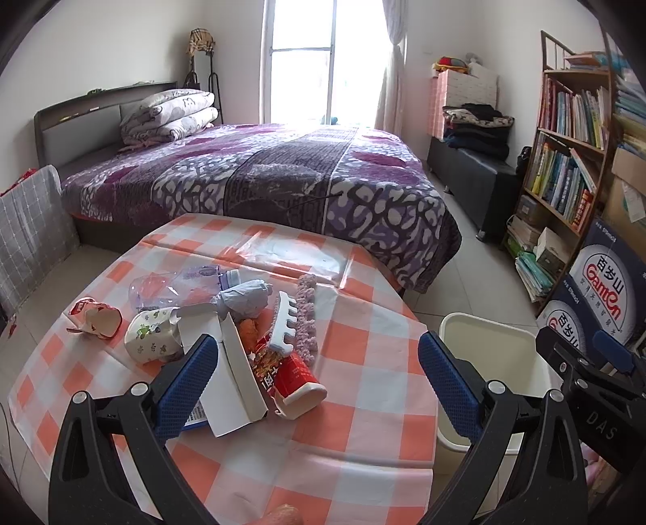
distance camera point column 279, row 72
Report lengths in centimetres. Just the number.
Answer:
203.4
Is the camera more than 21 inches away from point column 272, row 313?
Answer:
no
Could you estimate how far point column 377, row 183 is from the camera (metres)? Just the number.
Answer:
0.553
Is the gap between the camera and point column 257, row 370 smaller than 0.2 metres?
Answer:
no
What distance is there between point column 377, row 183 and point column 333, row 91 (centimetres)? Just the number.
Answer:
221.9
